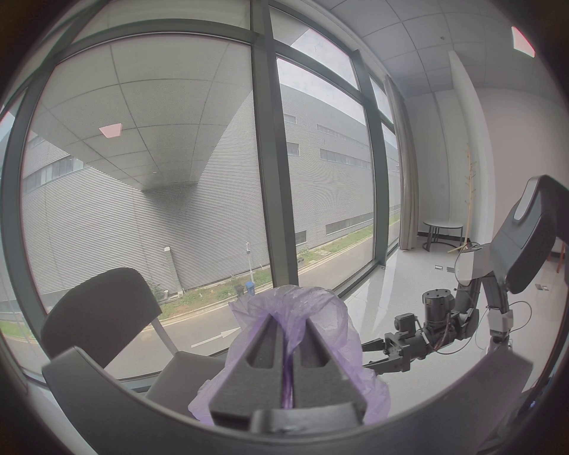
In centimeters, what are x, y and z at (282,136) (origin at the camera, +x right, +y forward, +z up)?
(-0.8, 68.6, 45.2)

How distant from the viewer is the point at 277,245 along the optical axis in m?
0.82

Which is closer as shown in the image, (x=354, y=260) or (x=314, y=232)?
(x=314, y=232)

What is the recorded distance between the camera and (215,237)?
2.369 feet

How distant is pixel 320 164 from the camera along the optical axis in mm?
1080

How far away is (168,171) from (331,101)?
143.0 centimetres

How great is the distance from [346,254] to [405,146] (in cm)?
203.4

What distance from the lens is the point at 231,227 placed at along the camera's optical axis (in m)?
0.76

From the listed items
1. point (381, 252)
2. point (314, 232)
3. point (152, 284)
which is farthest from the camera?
point (381, 252)

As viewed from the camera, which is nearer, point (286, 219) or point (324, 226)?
point (286, 219)

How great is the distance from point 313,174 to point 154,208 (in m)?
0.96

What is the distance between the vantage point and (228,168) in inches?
28.14

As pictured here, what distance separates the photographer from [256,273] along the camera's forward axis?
2.869 ft

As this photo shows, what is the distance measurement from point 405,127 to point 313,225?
245.9 cm

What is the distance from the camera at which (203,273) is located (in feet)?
2.29

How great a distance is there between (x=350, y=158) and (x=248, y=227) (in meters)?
1.17

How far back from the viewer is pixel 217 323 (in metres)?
0.75

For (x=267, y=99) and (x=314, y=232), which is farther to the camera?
(x=314, y=232)

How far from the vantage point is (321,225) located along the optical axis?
44.90 inches

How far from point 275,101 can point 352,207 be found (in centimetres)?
110.7

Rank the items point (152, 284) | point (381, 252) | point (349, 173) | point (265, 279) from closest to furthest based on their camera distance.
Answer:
point (152, 284)
point (265, 279)
point (349, 173)
point (381, 252)

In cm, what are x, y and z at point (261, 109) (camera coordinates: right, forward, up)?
(-11.9, 69.6, 64.1)

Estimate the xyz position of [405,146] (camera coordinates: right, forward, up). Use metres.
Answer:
(1.886, 1.808, 1.268)
